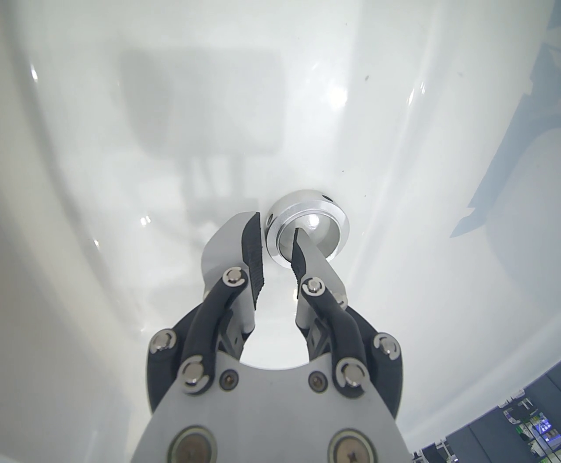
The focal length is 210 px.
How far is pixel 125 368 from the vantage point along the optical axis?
185 millimetres

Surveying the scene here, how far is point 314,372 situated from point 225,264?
55mm

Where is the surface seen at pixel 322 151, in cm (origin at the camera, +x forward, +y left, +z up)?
(10.8, -2.5, 4.3)

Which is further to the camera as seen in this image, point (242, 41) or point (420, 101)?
point (420, 101)

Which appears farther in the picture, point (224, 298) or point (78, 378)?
point (78, 378)

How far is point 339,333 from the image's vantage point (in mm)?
71

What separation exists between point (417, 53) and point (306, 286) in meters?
0.12

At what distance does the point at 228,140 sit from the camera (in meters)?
0.10

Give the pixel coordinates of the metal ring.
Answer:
[307,200]

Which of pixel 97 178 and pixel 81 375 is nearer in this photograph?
pixel 97 178

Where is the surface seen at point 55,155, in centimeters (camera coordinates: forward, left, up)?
(8.9, 10.0, 3.6)

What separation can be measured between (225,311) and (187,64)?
3.87 inches

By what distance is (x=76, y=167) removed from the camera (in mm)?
94

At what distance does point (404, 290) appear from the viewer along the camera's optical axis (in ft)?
0.60

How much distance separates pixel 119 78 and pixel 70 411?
237mm

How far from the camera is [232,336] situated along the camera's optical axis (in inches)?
3.22

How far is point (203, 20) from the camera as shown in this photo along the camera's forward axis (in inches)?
2.91

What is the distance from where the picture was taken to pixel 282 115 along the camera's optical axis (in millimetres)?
96
